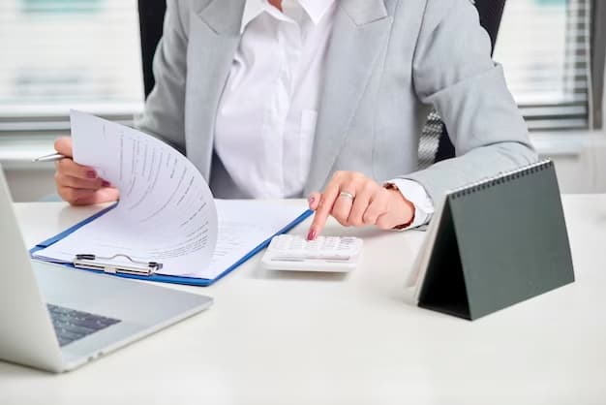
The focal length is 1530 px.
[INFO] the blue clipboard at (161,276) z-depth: 1.72m.
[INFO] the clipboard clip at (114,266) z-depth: 1.74m.
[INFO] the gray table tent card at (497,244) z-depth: 1.60m.
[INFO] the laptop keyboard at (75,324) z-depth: 1.56m.
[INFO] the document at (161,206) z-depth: 1.81m.
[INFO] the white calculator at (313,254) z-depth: 1.75m.
